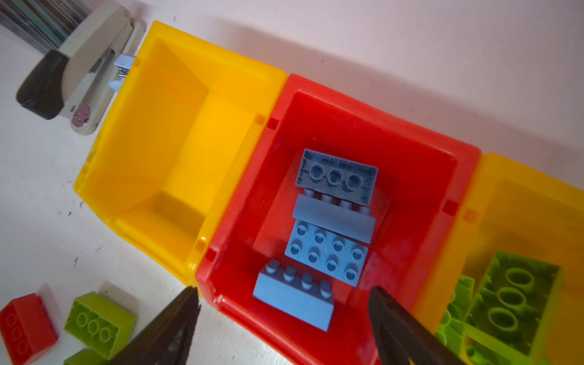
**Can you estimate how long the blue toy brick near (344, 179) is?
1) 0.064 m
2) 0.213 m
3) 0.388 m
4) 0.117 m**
1

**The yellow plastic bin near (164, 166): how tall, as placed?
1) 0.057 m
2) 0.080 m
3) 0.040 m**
2

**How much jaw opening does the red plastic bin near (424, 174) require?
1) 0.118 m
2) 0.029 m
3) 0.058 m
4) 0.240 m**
1

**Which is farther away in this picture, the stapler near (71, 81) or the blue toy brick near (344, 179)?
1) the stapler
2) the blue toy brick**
1

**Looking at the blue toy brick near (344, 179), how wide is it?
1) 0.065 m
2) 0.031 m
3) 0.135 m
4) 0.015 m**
2

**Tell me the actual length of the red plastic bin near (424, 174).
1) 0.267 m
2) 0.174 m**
2

